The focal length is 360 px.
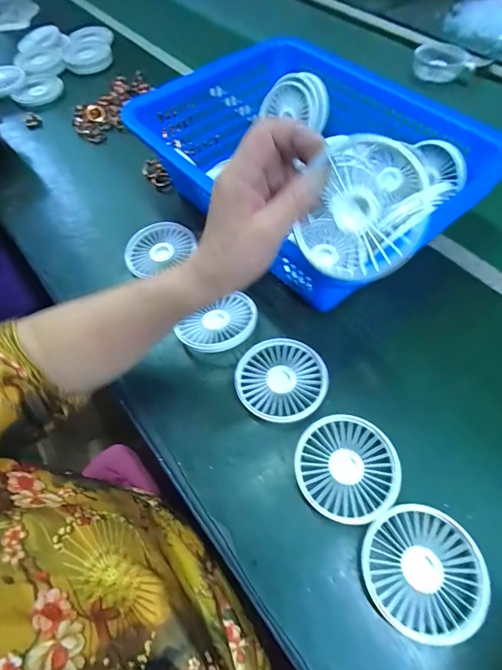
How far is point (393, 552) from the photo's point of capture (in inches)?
11.53

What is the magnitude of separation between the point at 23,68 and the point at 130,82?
0.604ft

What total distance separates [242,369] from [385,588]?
0.715 ft

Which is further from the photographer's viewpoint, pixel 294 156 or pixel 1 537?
pixel 294 156

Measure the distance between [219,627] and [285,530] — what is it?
8.8 centimetres

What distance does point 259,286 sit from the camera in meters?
0.460

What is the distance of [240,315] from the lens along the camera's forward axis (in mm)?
412

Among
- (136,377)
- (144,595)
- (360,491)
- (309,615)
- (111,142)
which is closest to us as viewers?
(144,595)

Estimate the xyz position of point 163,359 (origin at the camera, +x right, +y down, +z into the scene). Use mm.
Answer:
(-97, 27, 402)

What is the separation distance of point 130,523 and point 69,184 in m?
0.477

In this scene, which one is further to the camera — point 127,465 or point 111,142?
point 111,142

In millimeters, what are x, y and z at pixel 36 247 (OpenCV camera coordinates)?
(-292, -120, 497)

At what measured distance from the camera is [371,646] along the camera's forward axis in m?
0.270

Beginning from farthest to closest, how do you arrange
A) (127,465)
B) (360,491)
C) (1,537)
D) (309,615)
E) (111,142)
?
(111,142) → (127,465) → (360,491) → (309,615) → (1,537)

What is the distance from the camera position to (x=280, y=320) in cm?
48.3

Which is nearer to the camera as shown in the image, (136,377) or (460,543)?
(460,543)

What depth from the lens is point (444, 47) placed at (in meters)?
0.670

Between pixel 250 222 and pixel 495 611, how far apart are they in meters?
0.364

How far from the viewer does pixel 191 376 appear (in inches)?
16.15

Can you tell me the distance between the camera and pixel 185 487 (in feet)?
1.111

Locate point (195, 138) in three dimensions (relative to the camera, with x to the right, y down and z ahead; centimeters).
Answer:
(-8.4, -29.6, 55.0)

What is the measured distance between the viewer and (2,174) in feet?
1.802

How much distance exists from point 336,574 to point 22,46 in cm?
102.5
